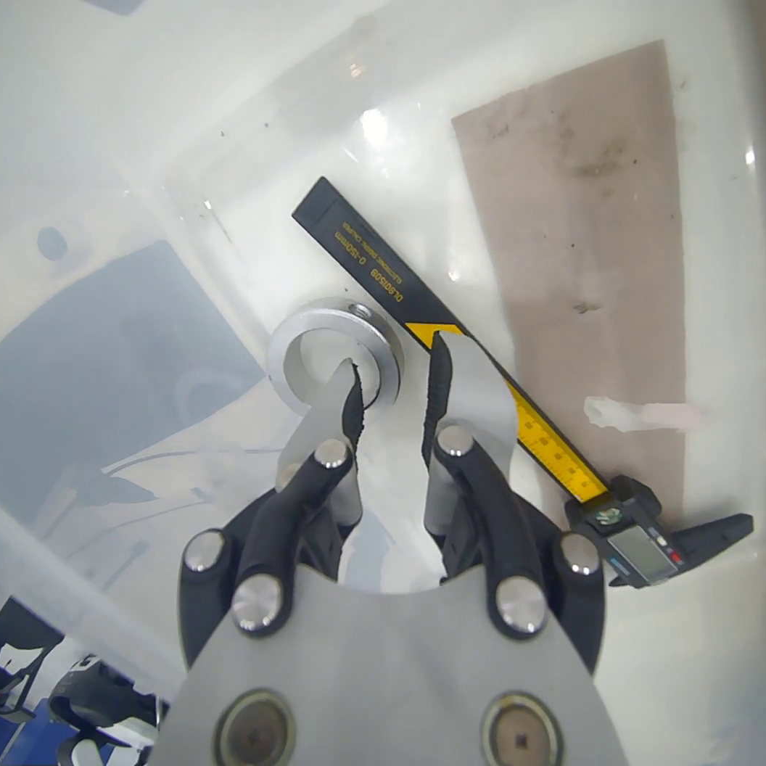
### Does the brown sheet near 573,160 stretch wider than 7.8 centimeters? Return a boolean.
false

